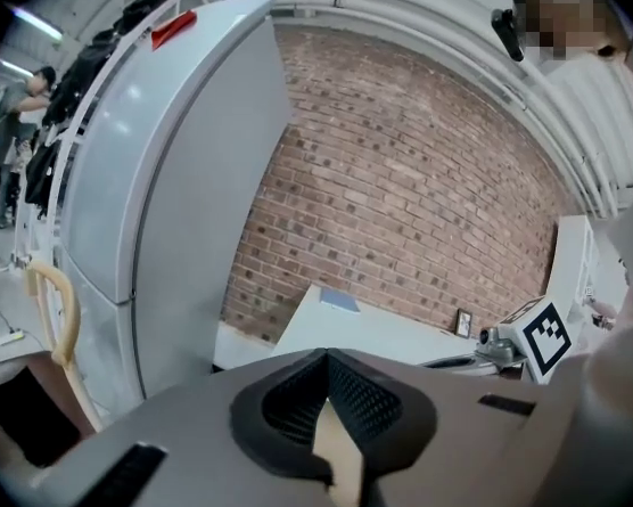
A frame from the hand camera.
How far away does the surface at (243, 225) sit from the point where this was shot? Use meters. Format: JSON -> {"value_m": 0.745}
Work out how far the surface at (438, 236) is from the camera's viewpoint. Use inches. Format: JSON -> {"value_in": 30.6}
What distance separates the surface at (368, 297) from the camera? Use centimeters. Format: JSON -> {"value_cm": 80.8}
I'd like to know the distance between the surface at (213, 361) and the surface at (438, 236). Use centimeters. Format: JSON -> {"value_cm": 144.0}
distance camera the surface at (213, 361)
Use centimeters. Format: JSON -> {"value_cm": 81.9}
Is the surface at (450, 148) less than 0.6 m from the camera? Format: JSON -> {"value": false}
